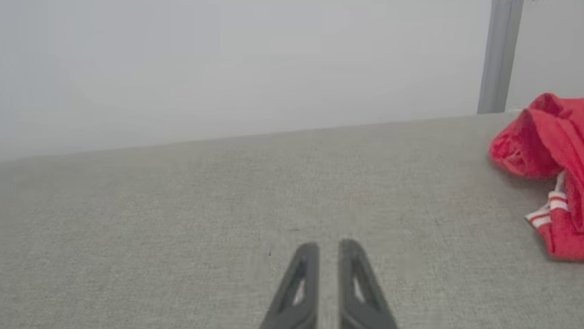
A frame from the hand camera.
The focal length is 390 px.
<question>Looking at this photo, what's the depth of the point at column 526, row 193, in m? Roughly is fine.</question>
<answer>roughly 0.28 m</answer>
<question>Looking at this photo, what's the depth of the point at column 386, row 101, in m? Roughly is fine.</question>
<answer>roughly 0.61 m</answer>
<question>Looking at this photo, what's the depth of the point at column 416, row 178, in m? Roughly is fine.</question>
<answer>roughly 0.32 m</answer>
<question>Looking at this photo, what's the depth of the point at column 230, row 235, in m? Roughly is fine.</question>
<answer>roughly 0.29 m</answer>
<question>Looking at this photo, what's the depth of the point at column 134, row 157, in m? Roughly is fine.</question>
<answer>roughly 0.43 m</answer>
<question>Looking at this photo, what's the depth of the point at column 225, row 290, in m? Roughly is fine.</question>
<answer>roughly 0.25 m</answer>
